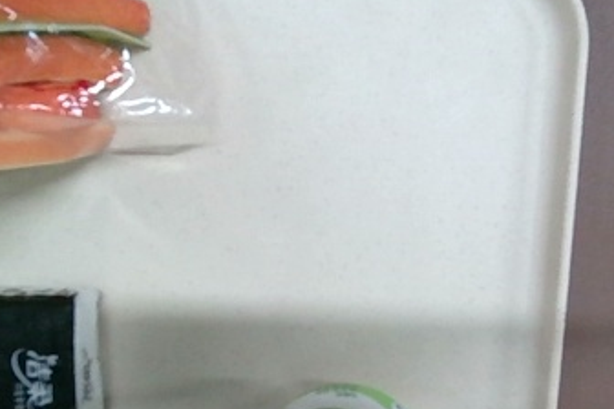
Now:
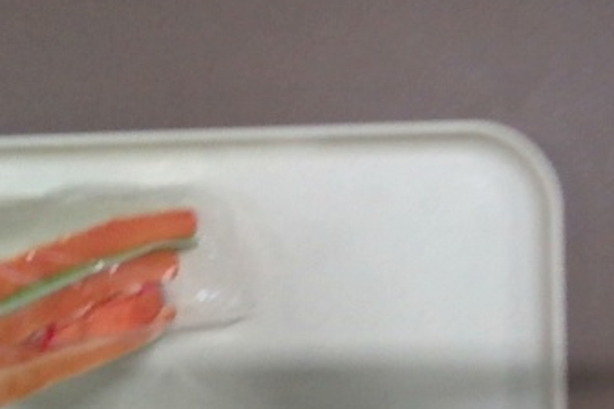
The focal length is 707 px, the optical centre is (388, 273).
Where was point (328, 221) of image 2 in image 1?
[313, 36]
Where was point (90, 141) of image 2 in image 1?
out of view
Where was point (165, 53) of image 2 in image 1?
out of view
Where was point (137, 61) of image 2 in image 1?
out of view
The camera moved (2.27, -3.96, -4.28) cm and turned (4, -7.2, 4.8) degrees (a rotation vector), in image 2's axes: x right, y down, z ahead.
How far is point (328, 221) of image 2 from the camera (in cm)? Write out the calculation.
Match in image 1: (313, 36)
Lens distortion: small
With the camera's turn undone = (313, 36) rotated by (-4, 7.2, -4.8) degrees = (386, 94)
Disparity in y = 94 - 221 = -127 px
Pixels from centre = 94 - 273 = -179 px
Depth = (focal length * move down - pixels from centre * move ahead) / disparity = (707 * (-3.96) - (-179) * (-4.28)) / (-127) = (-2799.72 - 766.12) / (-127) = -3565.84 / (-127) = 28.1 cm
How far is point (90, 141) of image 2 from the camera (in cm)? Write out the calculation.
Match in image 1: out of view, so can't triangulate
Depth by eye: about 27.1 cm
